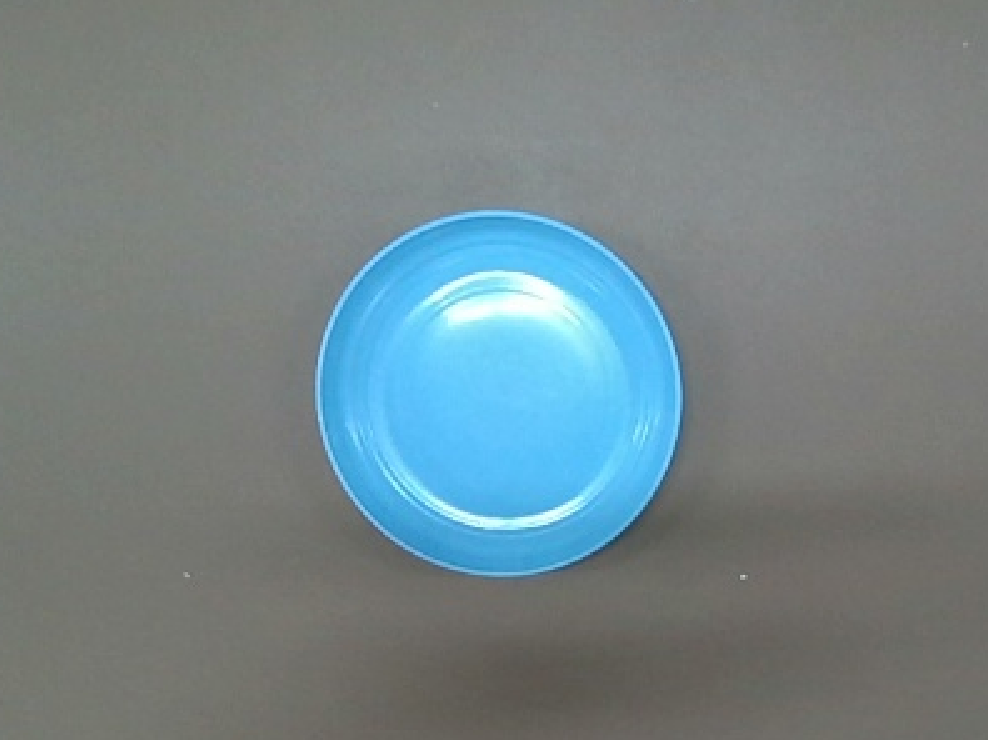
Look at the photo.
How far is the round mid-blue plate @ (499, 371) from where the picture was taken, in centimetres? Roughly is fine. Approx. 54 centimetres
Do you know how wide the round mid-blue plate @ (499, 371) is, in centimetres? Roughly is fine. Approx. 20 centimetres
